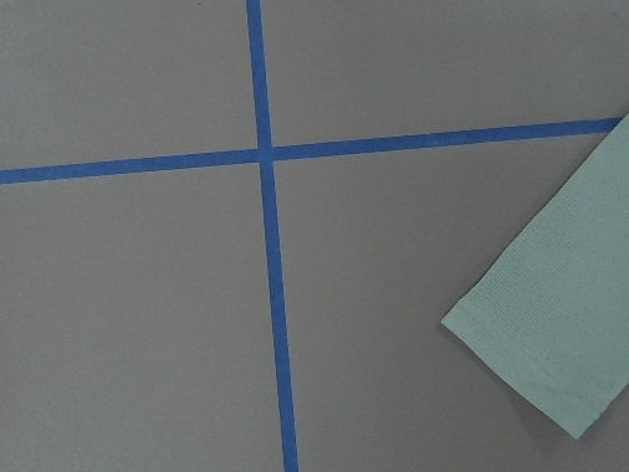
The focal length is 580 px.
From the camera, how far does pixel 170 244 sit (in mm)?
408

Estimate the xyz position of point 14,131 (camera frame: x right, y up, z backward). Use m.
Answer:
(-0.216, 0.076, -0.408)

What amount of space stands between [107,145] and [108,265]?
0.085 meters

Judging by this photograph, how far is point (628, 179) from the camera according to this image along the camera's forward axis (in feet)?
1.345

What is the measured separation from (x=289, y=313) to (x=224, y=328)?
0.047 meters

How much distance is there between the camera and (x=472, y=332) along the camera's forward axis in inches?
15.99

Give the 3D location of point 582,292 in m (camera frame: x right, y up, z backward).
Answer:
(0.186, -0.039, -0.408)

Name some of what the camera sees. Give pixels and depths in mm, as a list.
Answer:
- cuff (597, 327): 408 mm

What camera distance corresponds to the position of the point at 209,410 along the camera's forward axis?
407mm

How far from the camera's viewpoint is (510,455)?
408 mm

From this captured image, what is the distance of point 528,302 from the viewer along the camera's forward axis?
40.8 centimetres

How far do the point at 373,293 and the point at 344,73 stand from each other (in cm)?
15.8

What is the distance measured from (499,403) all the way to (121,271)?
280 millimetres

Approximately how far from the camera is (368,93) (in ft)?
1.347

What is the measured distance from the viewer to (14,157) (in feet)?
1.339
